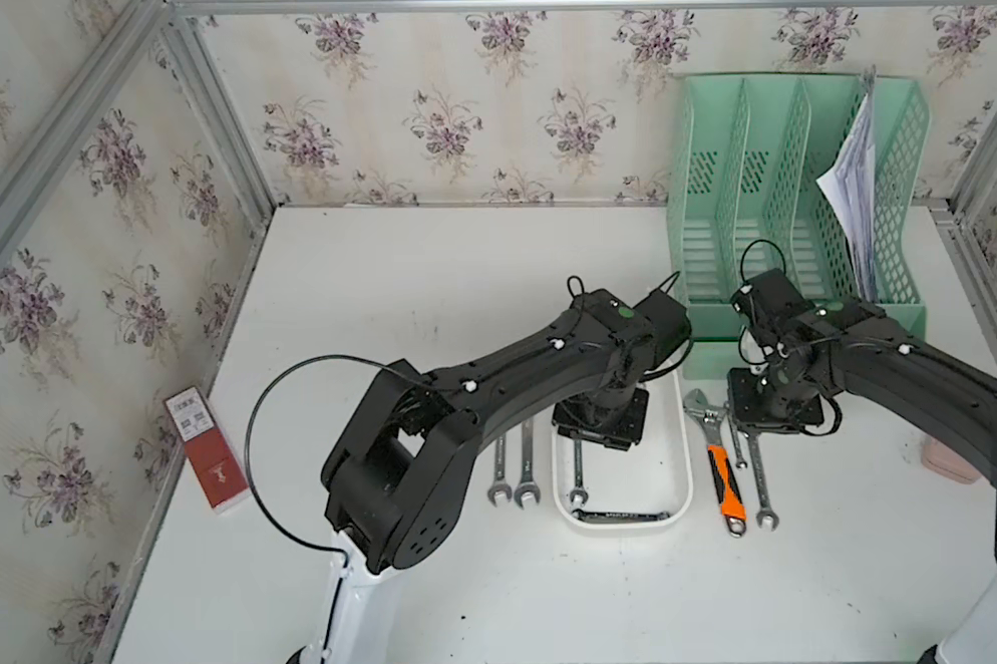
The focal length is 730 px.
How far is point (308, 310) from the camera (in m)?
1.093
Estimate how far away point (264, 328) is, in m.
1.071
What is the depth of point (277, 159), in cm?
119.1
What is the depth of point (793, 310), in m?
0.733
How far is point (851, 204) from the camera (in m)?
0.906
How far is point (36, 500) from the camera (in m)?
0.764
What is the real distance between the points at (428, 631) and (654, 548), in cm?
27.6
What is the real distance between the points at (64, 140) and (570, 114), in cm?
65.4
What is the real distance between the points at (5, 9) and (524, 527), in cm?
77.8
